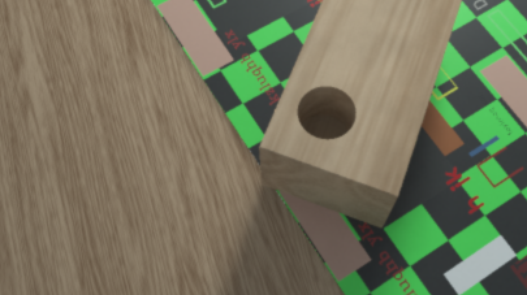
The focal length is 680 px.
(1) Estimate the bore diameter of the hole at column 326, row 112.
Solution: 1.4 inches.
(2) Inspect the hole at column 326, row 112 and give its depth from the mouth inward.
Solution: 1.7 inches.
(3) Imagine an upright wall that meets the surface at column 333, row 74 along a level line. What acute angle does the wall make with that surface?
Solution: 90°.
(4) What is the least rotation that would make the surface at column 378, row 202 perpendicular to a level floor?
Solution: 0°.
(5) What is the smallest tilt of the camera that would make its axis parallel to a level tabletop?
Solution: 68°.
